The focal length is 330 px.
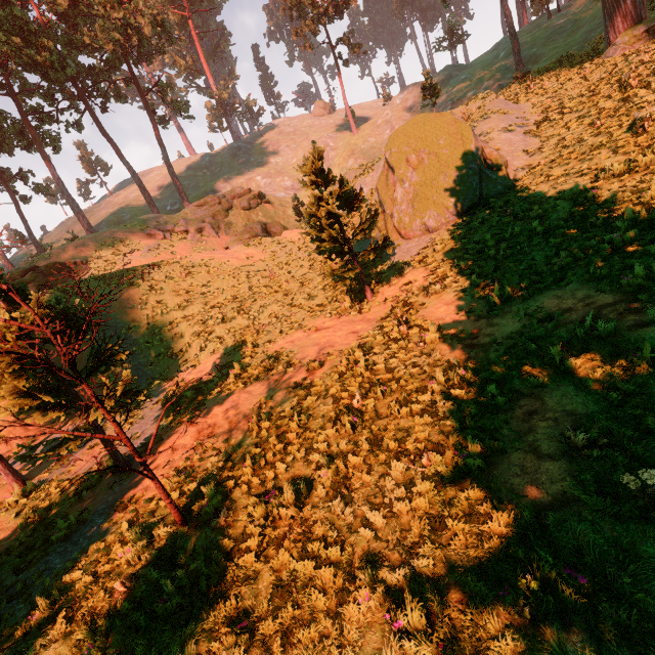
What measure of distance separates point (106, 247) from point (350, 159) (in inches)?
1193

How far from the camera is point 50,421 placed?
15.7 metres

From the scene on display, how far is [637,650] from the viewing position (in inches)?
120

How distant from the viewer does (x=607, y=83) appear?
55.9 ft

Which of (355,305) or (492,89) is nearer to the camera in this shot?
(355,305)

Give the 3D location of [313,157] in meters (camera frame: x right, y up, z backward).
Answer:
(-0.50, 6.13, -11.77)

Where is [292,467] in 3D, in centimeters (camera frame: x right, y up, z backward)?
(-70, -278, -652)

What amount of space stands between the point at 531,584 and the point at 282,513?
3556mm

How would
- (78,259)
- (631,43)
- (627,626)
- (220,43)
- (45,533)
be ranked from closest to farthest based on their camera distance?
(627,626), (45,533), (631,43), (78,259), (220,43)

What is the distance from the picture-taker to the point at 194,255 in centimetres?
2269

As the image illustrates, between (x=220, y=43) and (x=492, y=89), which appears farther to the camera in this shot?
(x=220, y=43)

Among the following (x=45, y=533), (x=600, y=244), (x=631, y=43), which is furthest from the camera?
(x=631, y=43)

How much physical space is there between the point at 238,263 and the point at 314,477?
17754mm

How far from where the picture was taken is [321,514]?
540 centimetres

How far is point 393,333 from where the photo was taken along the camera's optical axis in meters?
10.1

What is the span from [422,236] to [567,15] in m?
38.7

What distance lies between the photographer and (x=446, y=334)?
9055mm

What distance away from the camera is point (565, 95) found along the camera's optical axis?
18.9 m

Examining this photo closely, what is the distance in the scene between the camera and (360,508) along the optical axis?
5.22 m

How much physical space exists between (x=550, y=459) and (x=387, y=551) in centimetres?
269

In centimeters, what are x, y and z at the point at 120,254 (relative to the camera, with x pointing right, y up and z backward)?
(-1814, 641, -2867)

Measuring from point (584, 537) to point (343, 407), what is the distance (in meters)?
4.31

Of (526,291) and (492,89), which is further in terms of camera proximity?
(492,89)
